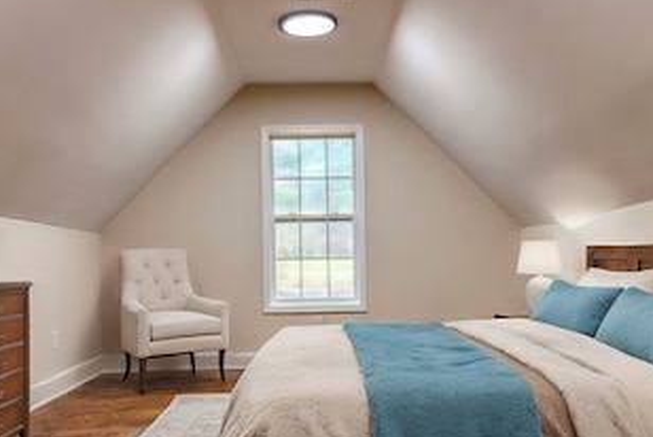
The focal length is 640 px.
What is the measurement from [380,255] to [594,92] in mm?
2868

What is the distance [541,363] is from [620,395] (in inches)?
12.6

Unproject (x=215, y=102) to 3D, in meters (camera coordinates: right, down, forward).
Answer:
(-0.94, -0.96, 5.47)

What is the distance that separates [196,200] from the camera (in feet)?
18.8

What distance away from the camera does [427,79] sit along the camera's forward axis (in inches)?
183

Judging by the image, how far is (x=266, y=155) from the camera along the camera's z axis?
5761 millimetres

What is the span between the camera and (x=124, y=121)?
14.0 ft

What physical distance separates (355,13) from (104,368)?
3617 mm

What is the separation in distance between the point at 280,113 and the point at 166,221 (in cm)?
140

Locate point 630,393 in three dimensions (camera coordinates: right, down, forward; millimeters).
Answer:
(993, 575, 2075)

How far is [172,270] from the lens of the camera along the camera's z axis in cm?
541

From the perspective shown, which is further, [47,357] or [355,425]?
[47,357]

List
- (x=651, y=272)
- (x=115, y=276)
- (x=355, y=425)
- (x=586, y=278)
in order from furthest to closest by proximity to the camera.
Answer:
(x=115, y=276) → (x=586, y=278) → (x=651, y=272) → (x=355, y=425)

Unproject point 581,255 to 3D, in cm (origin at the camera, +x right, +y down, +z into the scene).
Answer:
(185, 28, 467)

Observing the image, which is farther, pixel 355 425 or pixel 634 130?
pixel 634 130

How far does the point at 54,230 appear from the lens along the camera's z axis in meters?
4.74

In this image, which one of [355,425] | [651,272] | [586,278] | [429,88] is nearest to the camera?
[355,425]

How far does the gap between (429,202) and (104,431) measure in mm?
3392

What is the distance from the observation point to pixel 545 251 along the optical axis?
4618mm

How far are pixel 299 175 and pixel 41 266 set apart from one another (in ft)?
7.80

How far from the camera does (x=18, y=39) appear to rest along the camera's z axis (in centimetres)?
275

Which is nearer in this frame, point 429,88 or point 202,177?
point 429,88

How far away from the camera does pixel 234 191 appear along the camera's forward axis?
18.9 ft
